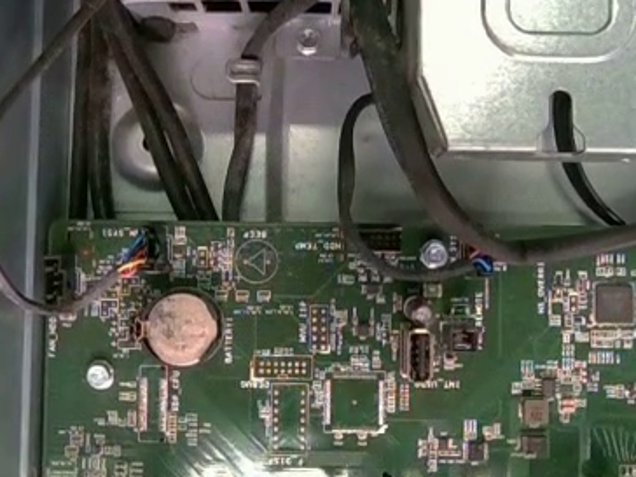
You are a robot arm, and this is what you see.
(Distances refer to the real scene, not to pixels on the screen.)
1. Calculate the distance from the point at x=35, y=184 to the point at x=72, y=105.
Roughly 0.034 m.
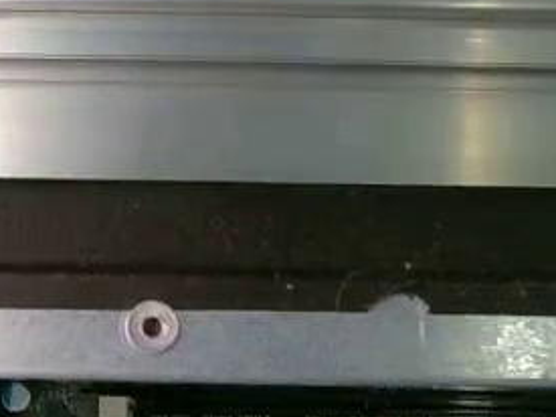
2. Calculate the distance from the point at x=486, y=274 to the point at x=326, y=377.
Roughly 0.018 m.
